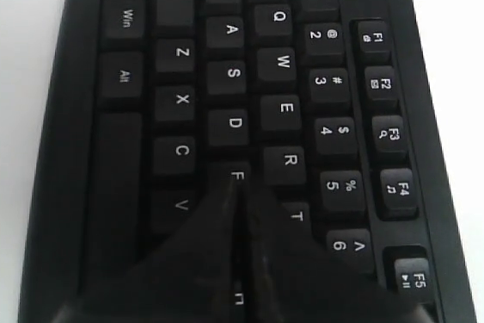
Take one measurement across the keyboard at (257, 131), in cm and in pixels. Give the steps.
Actual size ≈ 14.5 cm
Edge pixels: (42, 131), (437, 131)
Apparent size = 437 − 42 = 395 px
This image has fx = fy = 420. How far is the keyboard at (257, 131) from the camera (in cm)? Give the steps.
Depth = focal length × actual size ÷ apparent size = 420 × 14.5 ÷ 395 = 15.4 cm
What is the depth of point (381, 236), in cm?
14.4
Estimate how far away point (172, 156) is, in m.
0.149
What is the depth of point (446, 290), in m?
0.138
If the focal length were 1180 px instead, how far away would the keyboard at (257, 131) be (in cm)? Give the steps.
Depth = focal length × actual size ÷ apparent size = 1180 × 14.5 ÷ 395 = 43.3 cm
